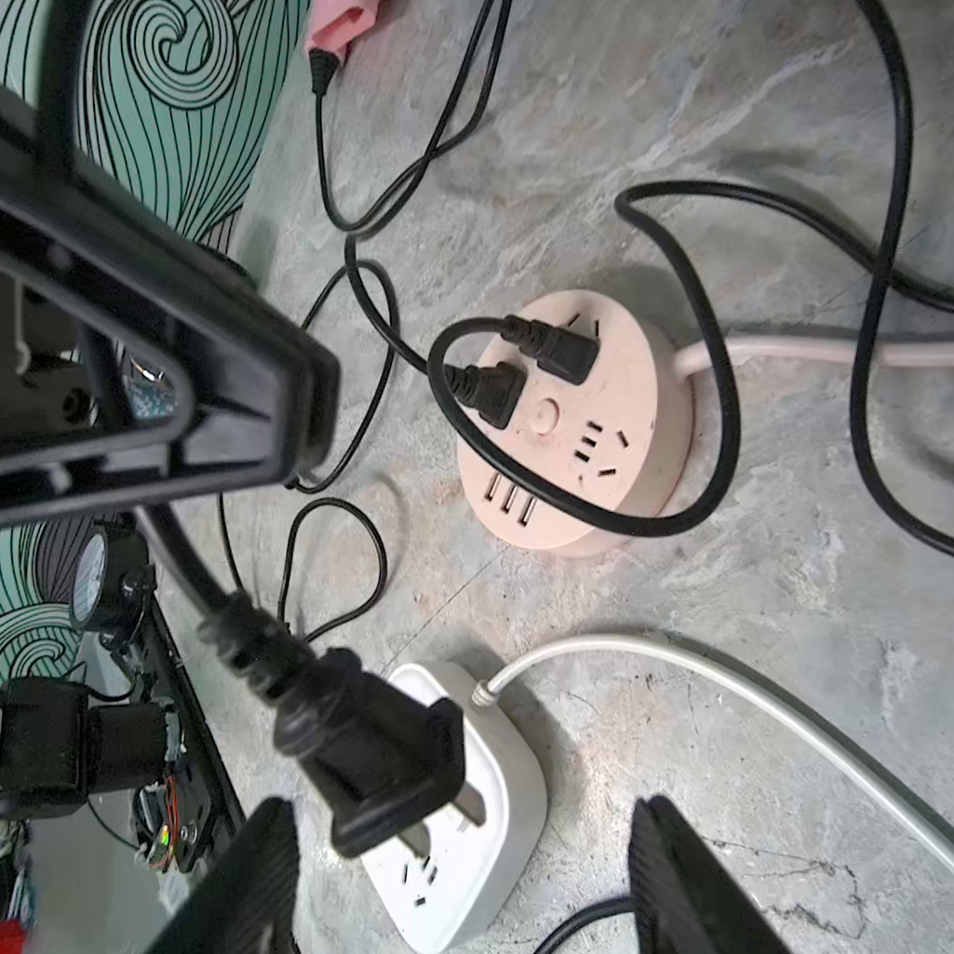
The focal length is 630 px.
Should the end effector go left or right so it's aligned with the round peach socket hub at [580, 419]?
Going by the photo, right.
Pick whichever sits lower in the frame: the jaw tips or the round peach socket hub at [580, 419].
The jaw tips are lower in the frame.
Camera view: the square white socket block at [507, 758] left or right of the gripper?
Right, as far as I can tell.
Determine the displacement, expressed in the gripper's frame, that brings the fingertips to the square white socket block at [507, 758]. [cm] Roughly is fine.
You'd move 2 centimeters to the right, 13 centimeters down and 13 centimeters forward.
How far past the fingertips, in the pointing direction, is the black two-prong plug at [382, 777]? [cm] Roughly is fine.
I'd say 1 centimeter.
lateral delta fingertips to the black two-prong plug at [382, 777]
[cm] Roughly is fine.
That's 1 centimeter left.
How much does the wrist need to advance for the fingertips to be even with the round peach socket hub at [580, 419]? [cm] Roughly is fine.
Around 18 centimeters to go.
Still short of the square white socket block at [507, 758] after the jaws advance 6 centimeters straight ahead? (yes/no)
Yes
